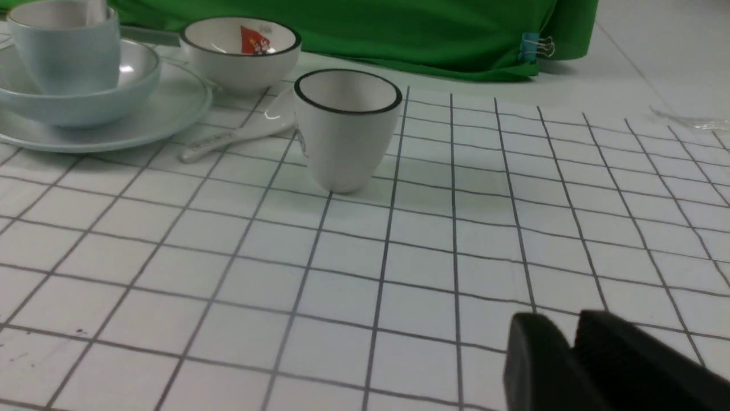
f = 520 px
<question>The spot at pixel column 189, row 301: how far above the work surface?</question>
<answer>0.0 inches</answer>
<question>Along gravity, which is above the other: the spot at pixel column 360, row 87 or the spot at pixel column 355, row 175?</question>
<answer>the spot at pixel column 360, row 87</answer>
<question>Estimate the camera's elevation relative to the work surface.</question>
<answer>9.1 inches</answer>
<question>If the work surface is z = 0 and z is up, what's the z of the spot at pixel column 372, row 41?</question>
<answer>0.9 inches</answer>
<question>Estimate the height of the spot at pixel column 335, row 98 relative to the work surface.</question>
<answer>2.4 inches</answer>
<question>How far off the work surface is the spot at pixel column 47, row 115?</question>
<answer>1.5 inches</answer>
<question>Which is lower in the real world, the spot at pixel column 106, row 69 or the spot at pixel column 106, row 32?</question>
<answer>the spot at pixel column 106, row 69</answer>
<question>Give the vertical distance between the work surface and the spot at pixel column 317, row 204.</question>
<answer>0.0 inches</answer>
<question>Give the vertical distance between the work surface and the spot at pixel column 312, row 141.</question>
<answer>2.0 inches</answer>
